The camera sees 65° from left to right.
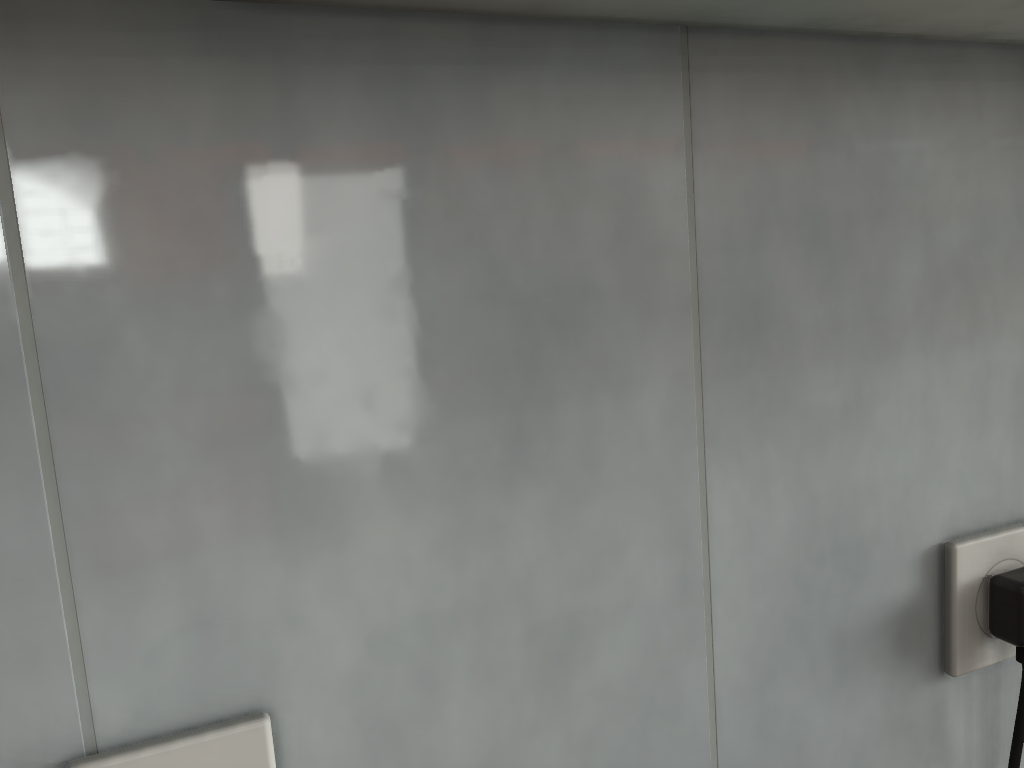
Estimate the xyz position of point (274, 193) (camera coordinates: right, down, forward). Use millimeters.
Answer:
(-94, -76, 317)

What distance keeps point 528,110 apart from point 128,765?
1.031 ft

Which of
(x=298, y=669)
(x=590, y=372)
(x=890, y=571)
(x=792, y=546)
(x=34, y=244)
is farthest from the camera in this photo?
(x=890, y=571)

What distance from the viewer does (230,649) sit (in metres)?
0.327

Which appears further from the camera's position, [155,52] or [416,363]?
[416,363]

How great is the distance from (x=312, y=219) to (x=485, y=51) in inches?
4.15

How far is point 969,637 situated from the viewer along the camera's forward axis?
47.9cm

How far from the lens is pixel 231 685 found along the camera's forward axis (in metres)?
0.329

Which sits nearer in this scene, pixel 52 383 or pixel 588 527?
pixel 52 383

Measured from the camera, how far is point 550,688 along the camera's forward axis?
0.385 m

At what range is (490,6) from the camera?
331mm

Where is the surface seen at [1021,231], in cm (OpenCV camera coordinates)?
(30.4, -9.1, 47.5)

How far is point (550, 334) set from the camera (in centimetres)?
36.7

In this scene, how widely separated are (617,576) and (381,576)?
119mm

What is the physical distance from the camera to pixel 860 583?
0.454 m

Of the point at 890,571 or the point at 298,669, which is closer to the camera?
the point at 298,669

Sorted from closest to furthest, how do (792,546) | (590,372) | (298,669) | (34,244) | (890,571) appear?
(34,244) → (298,669) → (590,372) → (792,546) → (890,571)

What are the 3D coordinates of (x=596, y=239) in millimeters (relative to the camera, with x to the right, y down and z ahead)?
(39, -67, 371)

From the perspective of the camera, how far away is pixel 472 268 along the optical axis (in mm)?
350

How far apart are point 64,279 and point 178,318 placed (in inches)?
1.61

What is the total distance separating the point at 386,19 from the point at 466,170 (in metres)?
0.068

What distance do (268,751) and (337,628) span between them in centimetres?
5.5

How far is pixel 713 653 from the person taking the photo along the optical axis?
1.379 feet
